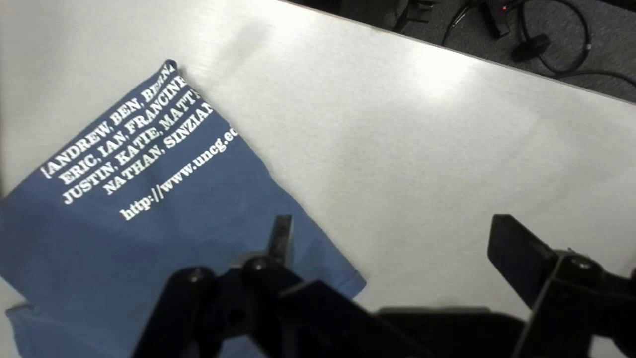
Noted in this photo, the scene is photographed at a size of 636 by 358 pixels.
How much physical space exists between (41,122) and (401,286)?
383 mm

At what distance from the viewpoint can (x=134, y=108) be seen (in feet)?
1.099

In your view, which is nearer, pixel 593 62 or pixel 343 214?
pixel 343 214

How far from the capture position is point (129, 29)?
335mm

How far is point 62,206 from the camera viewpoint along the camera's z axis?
1.104 feet

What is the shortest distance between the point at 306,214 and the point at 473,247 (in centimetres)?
16.5

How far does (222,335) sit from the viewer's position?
115mm

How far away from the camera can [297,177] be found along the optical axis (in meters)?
0.344

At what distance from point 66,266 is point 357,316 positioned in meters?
0.353

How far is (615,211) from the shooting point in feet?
1.145

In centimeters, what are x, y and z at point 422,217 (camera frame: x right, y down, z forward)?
(9.9, 3.6, 34.9)

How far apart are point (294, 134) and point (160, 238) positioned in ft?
0.517

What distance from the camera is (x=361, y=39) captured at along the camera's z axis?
1.070 feet

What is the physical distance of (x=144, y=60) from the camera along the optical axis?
0.338m

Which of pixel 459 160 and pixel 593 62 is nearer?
pixel 459 160

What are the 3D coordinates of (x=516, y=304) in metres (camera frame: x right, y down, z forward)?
(0.196, 0.124, 0.362)

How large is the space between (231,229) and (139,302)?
0.366ft

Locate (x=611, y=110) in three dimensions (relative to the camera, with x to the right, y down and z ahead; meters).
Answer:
(0.267, -0.063, 0.334)

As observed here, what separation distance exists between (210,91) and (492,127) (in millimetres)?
261

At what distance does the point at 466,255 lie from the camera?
1.163ft
